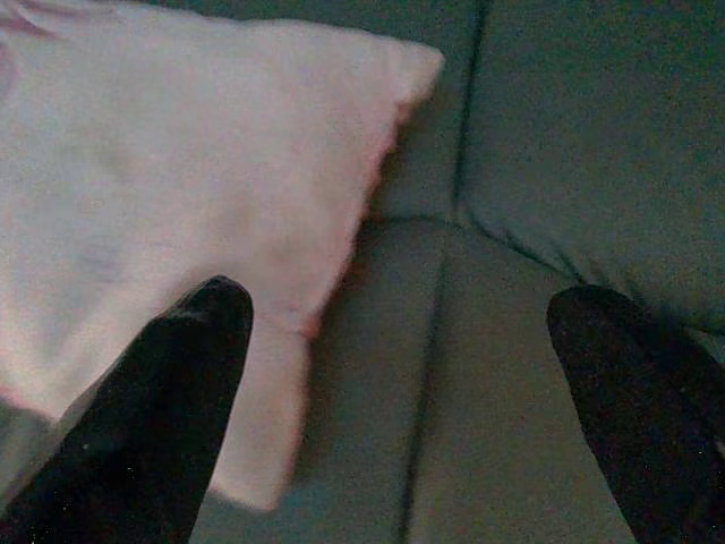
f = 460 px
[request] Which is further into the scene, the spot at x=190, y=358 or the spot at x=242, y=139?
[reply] spot at x=242, y=139
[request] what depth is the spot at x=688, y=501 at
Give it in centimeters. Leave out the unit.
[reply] 6.2
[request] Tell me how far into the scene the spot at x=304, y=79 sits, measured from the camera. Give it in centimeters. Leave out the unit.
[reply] 24.6
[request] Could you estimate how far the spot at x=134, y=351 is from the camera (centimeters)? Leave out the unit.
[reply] 7.0
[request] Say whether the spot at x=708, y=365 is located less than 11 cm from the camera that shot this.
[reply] yes
